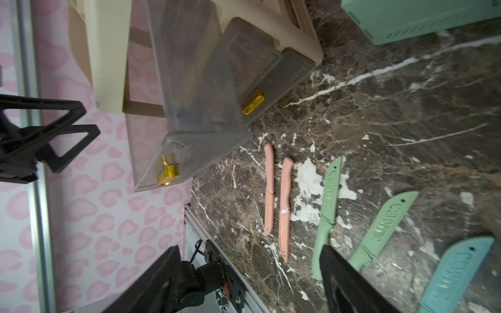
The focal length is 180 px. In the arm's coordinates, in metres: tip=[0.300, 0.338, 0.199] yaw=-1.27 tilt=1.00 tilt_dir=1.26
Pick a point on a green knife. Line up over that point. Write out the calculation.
Green knife: pixel (333, 174)
Going straight down, the gripper lands at: (373, 208)
Error right in the picture ≈ -0.044 m
Error up in the picture ≈ 0.037 m
Picture right, in the arm's axes = (cos(yaw), sin(yaw)) = (cos(-1.27), sin(-1.27)) = (0.296, -0.955)
Picture up, in the arm's axes = (-sin(yaw), cos(yaw)) = (0.955, 0.296)
Move = error right · picture right + error up · picture up = -0.044 · (0.296, -0.955) + 0.037 · (0.955, 0.296) = (0.022, 0.053) m
New position = tip + move = (0.300, 0.338) + (0.022, 0.053) = (0.322, 0.391) m
Distance to move = √(0.022² + 0.053²) = 0.057 m
Lined up before moving (within 0.02 m)? 0.057 ≥ 0.02, so no
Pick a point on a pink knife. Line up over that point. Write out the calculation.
Pink knife: pixel (284, 221)
Going straight down, the gripper lands at: (373, 208)
Error right in the picture ≈ -0.133 m
Error up in the picture ≈ -0.044 m
Picture right, in the arm's axes = (cos(yaw), sin(yaw)) = (cos(-1.27), sin(-1.27)) = (0.296, -0.955)
Picture up, in the arm's axes = (-sin(yaw), cos(yaw)) = (0.955, 0.296)
Move = error right · picture right + error up · picture up = -0.133 · (0.296, -0.955) + (-0.044) · (0.955, 0.296) = (-0.081, 0.114) m
New position = tip + move = (0.300, 0.338) + (-0.081, 0.114) = (0.219, 0.452) m
Distance to move = √((-0.081)² + 0.114²) = 0.140 m
Lined up before moving (within 0.02 m)? 0.140 ≥ 0.02, so no
